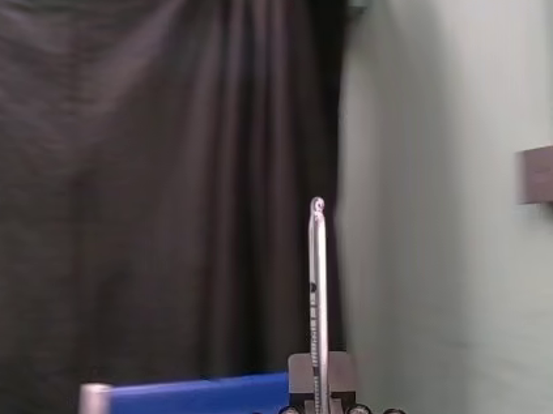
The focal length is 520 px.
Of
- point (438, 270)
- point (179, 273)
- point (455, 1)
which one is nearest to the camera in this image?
point (455, 1)

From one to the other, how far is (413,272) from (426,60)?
1.585ft

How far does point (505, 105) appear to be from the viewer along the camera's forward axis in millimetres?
897

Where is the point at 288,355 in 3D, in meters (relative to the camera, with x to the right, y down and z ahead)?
(0.023, 0.286, 1.004)

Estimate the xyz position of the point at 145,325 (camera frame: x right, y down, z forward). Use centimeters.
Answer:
(-31.5, 28.7, 126.5)

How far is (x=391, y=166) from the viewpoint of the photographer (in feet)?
4.18

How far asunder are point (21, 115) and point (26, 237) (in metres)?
0.31

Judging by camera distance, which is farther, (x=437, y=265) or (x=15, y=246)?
(x=15, y=246)

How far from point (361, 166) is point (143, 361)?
0.76 meters

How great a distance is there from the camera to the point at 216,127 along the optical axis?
1.27 m

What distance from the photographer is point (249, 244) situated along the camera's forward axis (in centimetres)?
117.6

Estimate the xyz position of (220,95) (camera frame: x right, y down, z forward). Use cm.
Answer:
(-14.0, -27.8, 127.8)

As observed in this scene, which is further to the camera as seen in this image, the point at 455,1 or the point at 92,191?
the point at 92,191

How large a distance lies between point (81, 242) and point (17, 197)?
199 mm

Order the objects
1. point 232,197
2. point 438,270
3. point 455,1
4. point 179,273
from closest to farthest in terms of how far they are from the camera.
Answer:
1. point 455,1
2. point 438,270
3. point 232,197
4. point 179,273

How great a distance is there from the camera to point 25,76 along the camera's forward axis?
1310 mm

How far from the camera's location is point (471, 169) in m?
0.99

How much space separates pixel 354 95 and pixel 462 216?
56.6 cm

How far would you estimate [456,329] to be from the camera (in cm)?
104.9

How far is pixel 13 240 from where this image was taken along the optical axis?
128.5 centimetres

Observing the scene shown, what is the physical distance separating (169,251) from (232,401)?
684 millimetres

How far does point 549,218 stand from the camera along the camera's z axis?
31.98 inches

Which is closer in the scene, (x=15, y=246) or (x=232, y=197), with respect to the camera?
(x=232, y=197)
